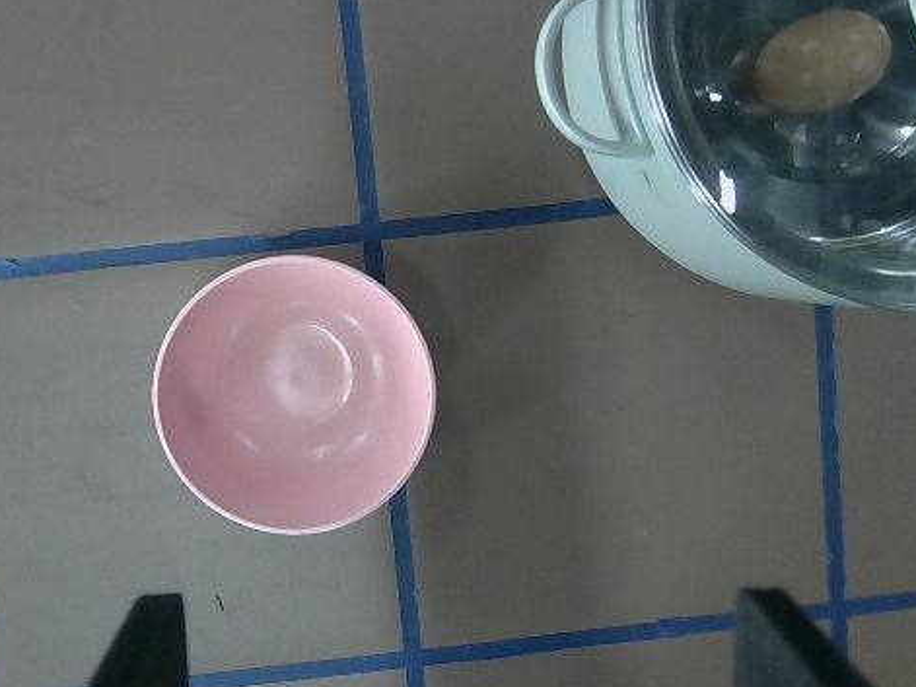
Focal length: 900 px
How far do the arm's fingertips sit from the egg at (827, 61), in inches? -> 13.4
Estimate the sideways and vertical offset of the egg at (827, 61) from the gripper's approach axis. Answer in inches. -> 7.3 to the right, 5.2 up
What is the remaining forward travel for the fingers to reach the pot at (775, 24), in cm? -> 28.3
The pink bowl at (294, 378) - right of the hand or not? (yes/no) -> no
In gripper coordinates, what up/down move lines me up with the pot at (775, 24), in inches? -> 6.1 up
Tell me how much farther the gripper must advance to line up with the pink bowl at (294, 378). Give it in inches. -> 12.2
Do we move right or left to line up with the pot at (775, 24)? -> right
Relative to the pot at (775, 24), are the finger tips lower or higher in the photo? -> lower
